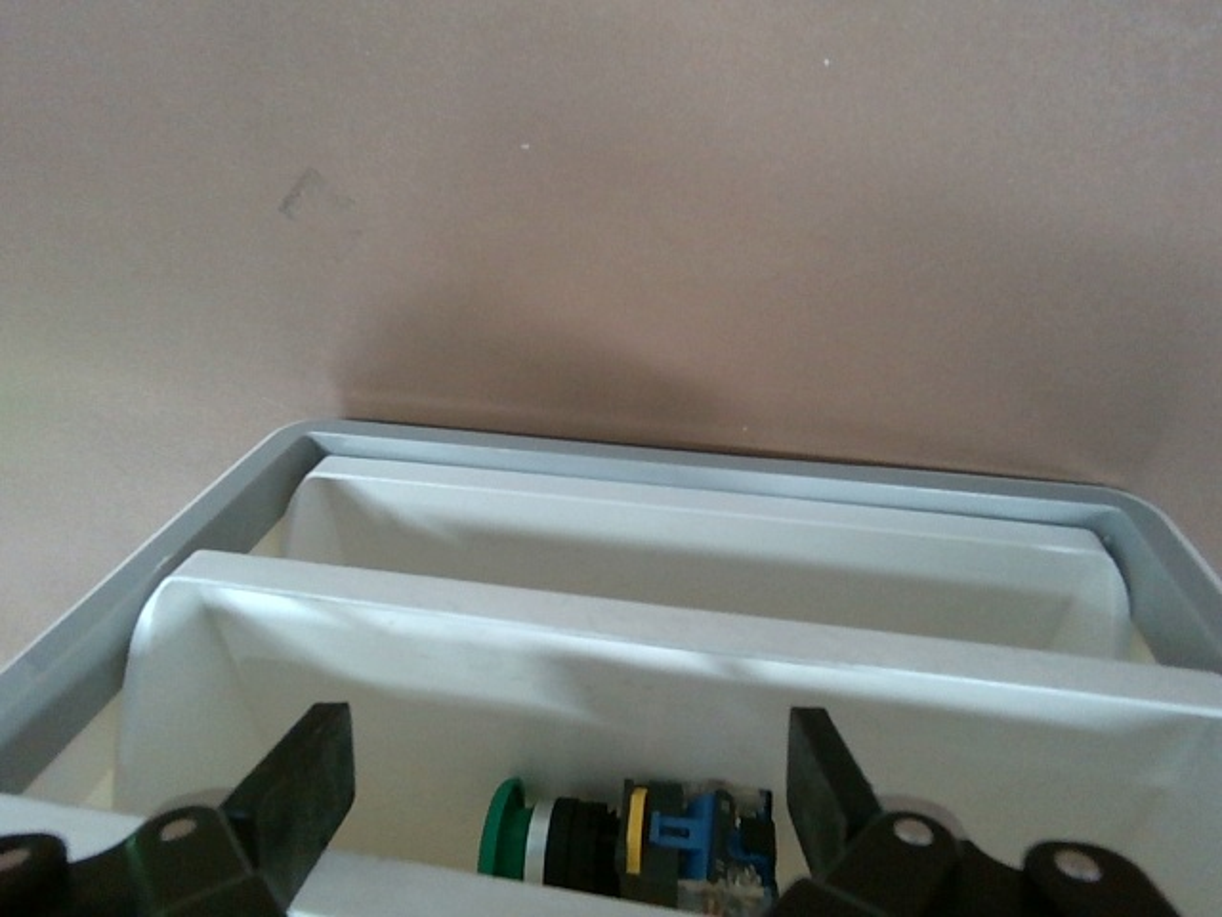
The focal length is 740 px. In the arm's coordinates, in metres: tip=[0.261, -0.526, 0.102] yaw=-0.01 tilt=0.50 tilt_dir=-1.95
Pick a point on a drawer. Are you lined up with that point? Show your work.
Drawer: pixel (631, 652)
Where the gripper would land: (589, 681)
Error right in the picture ≈ 0.011 m
Error up in the picture ≈ 0.014 m
Picture right, in the arm's axes = (cos(yaw), sin(yaw)) = (cos(-0.01), sin(-0.01)) = (1.000, -0.010)
Picture up, in the arm's axes = (-sin(yaw), cos(yaw)) = (0.010, 1.000)
Move = error right * picture right + error up * picture up = 0.011 * (1.000, -0.010) + 0.014 * (0.010, 1.000) = (0.011, 0.014) m
Goal = tip + move = (0.261, -0.526) + (0.011, 0.014) = (0.272, -0.512) m
Length of the move = sqrt(0.011^2 + 0.014^2) = 0.018 m
Lined up (within 0.02 m)? 0.018 < 0.02, so yes
